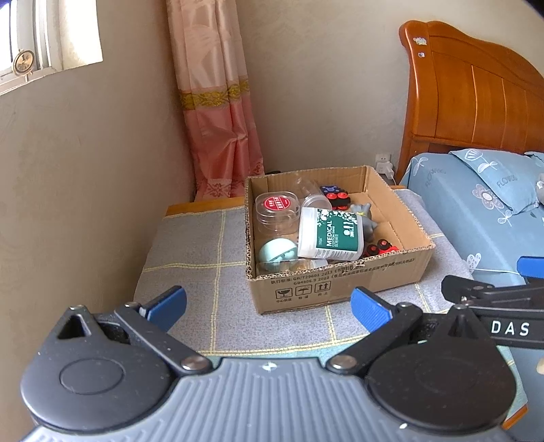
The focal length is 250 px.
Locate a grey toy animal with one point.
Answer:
(366, 217)

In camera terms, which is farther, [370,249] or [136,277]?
[136,277]

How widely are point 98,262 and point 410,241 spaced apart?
50.5 centimetres

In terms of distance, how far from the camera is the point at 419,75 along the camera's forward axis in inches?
29.77

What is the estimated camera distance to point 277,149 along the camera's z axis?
3.740ft

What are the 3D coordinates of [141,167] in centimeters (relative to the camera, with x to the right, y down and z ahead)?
(-29.3, -14.1, 51.7)

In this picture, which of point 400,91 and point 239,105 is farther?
point 400,91

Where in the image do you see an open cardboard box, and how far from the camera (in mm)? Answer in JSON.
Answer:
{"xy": [336, 282], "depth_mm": 297}

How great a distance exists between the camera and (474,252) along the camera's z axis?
22.69 inches

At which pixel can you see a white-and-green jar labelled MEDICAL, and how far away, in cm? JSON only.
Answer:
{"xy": [331, 234], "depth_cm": 31.4}

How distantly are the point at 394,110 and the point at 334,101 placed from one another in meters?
0.311

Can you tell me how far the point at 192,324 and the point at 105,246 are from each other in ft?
0.704

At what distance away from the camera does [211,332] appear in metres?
0.310

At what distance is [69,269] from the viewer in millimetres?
278

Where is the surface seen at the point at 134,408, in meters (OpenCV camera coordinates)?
(-0.030, 0.039, 0.039)

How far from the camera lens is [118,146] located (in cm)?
41.7

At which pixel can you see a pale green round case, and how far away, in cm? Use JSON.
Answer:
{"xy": [276, 253], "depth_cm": 35.6}

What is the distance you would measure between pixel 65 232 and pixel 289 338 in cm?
34.5

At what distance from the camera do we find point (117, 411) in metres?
0.036

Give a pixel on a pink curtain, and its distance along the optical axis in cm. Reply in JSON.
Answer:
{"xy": [217, 112], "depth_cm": 70.8}

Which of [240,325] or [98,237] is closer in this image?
[240,325]

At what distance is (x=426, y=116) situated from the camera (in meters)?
0.832

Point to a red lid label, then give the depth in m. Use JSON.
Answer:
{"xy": [276, 207], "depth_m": 0.415}
